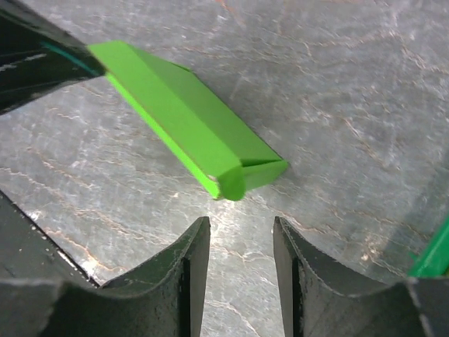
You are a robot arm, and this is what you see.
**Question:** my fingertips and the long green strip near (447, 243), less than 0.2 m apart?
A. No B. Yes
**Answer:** B. Yes

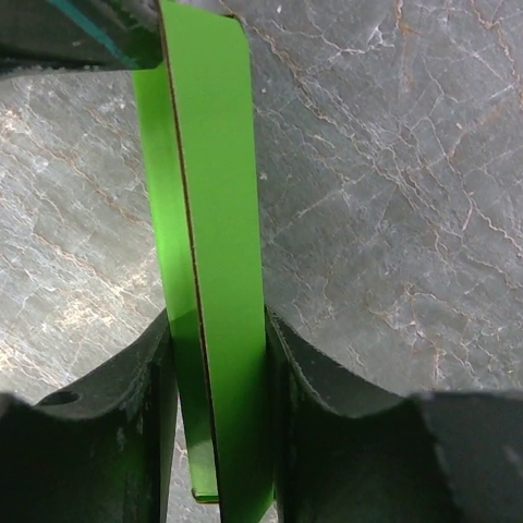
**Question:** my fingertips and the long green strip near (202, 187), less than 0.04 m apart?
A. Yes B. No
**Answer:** B. No

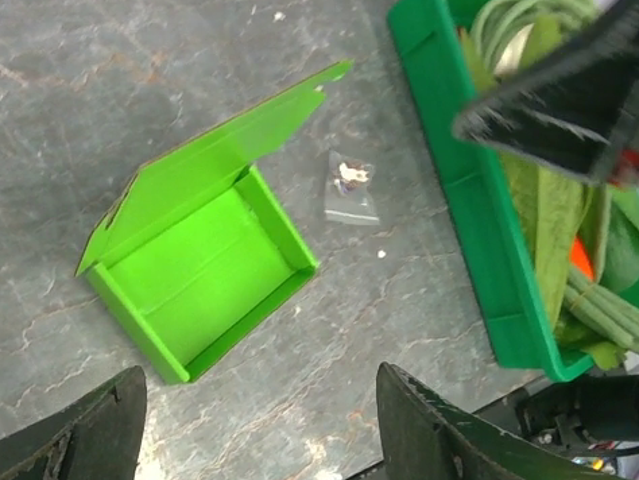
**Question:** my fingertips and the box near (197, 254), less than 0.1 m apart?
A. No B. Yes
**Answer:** A. No

